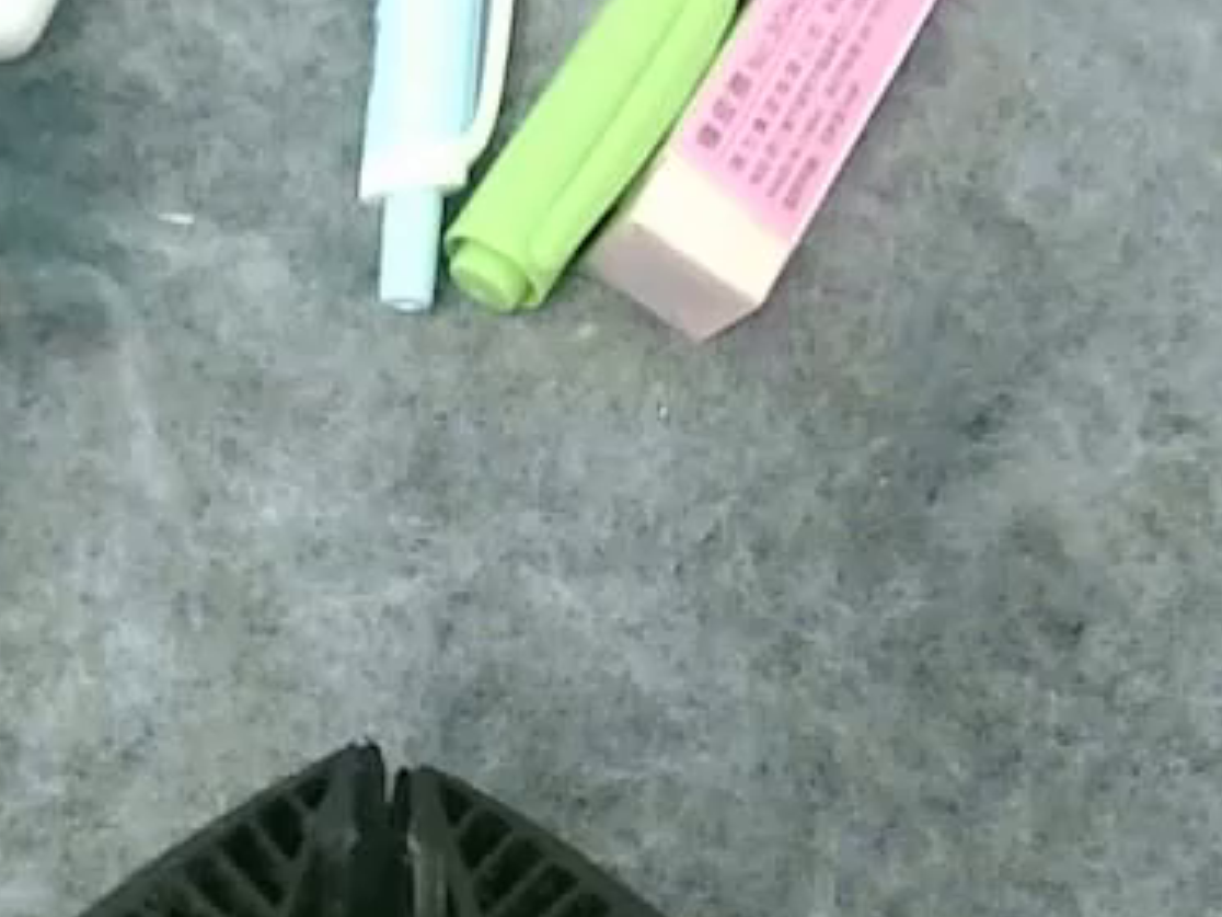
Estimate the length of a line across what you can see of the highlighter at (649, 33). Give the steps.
Real size: about 1.2 cm
Opposite edges: (605, 3), (706, 71)
Size in pixels = sqrt((706 - 605)^2 + (71 - 3)^2) = 122 px
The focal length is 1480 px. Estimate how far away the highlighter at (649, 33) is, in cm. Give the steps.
Distance = focal length * real size / size in pixels = 1480 * 1.2 / 122 = 14.6 cm
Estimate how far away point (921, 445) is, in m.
0.154
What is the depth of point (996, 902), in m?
0.149
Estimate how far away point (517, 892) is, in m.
0.112
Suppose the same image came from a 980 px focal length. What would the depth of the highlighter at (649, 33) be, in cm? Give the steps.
Distance = focal length * real size / size in pixels = 980 * 1.2 / 122 = 9.6 cm
